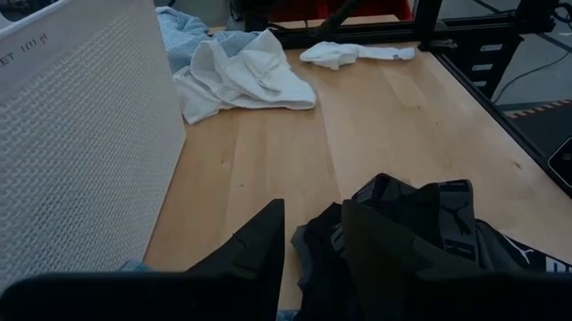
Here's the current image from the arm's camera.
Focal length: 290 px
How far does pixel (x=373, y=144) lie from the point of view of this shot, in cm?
Roughly 39.7 cm
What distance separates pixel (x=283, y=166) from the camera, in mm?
Roughly 374 mm
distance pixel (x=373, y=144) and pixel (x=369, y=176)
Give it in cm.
Roughly 6.4 cm
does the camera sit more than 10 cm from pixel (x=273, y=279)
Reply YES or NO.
NO
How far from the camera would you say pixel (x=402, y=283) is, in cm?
Roughly 6.3 cm
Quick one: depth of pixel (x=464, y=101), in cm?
Roughly 46.1 cm
